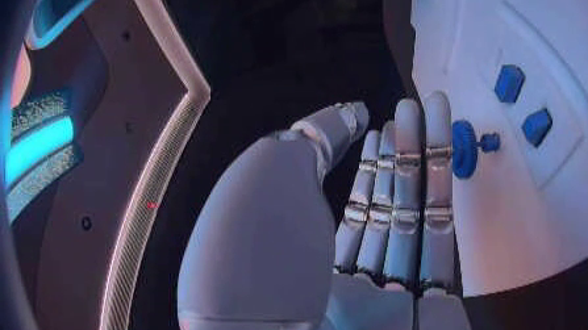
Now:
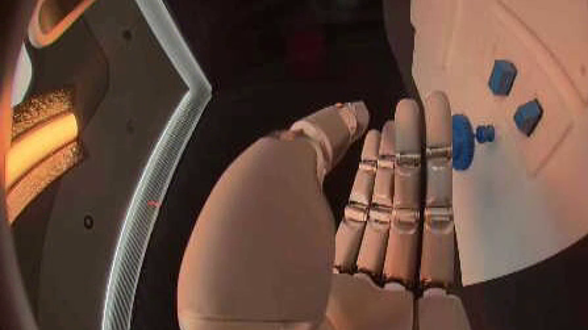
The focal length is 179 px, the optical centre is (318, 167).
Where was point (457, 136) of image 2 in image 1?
[459, 142]
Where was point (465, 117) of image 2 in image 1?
[468, 123]
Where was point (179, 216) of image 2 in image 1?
[177, 218]
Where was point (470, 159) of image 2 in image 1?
[473, 167]
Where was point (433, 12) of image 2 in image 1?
[435, 13]
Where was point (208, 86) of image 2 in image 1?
[207, 87]
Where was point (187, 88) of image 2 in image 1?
[186, 90]
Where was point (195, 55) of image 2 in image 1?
[194, 57]
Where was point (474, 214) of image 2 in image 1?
[476, 224]
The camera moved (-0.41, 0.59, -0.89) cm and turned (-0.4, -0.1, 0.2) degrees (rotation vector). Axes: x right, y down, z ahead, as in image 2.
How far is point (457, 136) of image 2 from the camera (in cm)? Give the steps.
In image 1: (459, 142)
Lens distortion: too large to triangulate
Depth by eye: about 18.6 cm
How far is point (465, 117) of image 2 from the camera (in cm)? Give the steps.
In image 1: (468, 123)
Lens distortion: too large to triangulate
Depth by eye: about 17.5 cm
